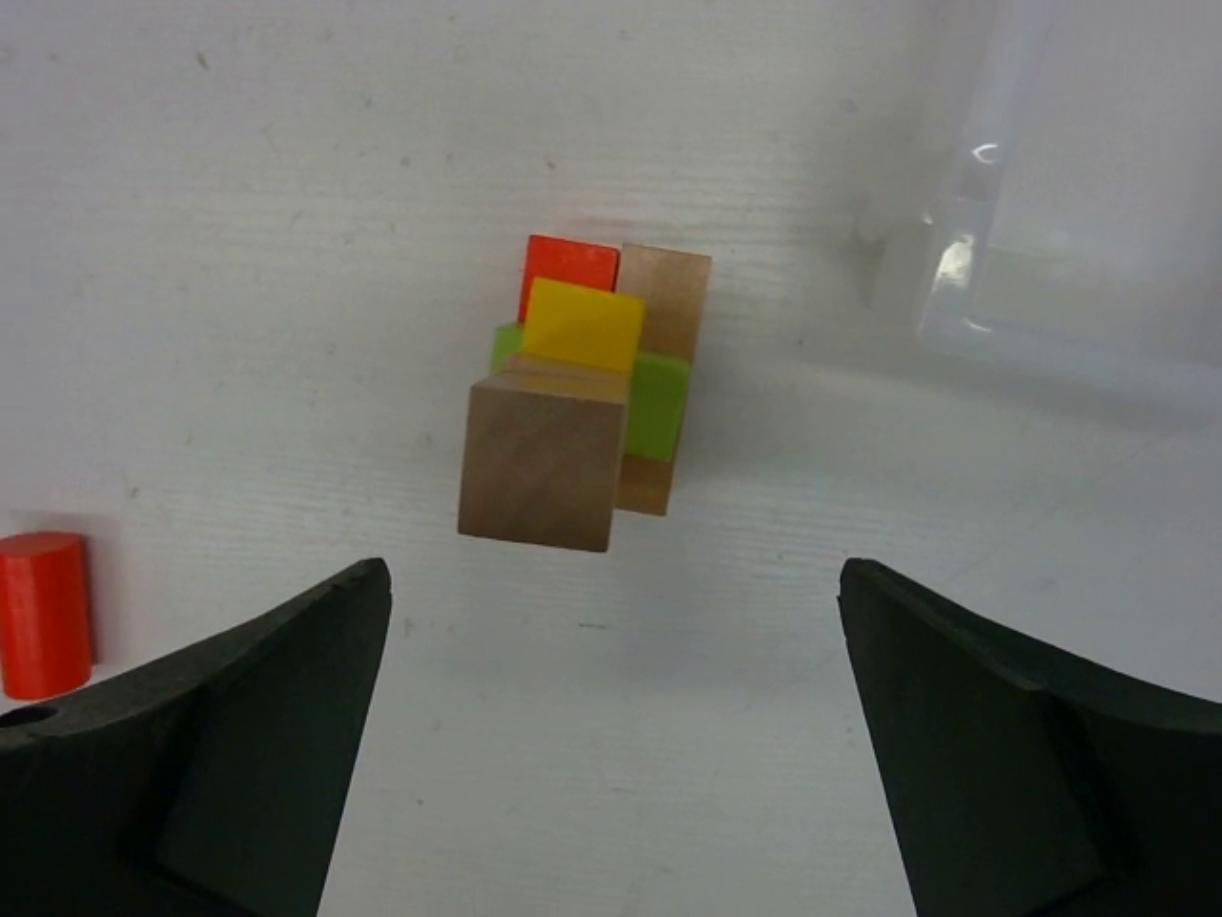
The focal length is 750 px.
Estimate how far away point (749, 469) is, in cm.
24.1
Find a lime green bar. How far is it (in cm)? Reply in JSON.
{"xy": [659, 377], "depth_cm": 18.9}
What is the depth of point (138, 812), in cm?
7.1
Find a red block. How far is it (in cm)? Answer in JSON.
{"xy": [554, 258], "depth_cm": 20.6}
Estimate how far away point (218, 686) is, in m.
0.09
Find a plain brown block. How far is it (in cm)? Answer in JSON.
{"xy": [545, 430], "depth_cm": 12.0}
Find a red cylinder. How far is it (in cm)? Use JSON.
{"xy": [44, 583], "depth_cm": 23.9}
